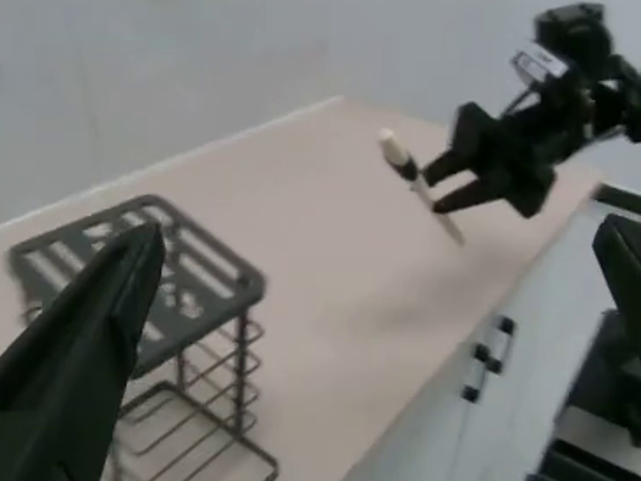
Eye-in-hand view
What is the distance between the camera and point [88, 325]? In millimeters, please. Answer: 95 millimeters
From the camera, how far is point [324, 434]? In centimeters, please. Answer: 52.6 centimeters
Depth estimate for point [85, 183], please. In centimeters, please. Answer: 89.9 centimeters
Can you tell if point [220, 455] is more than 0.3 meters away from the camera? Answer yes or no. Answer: yes
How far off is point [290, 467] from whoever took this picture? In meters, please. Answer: 0.491 meters
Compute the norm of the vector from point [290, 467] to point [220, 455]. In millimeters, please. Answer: 62 millimeters
